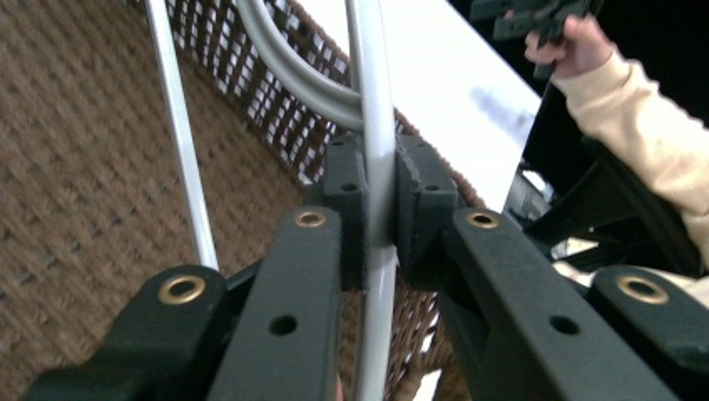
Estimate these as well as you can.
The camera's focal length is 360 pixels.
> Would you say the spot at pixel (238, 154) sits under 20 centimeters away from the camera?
No
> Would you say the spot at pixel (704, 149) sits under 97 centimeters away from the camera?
Yes
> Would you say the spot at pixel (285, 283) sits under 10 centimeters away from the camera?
Yes
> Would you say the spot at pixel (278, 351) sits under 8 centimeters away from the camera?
Yes
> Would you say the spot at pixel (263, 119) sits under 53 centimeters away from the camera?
Yes
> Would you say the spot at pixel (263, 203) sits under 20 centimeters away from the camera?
No
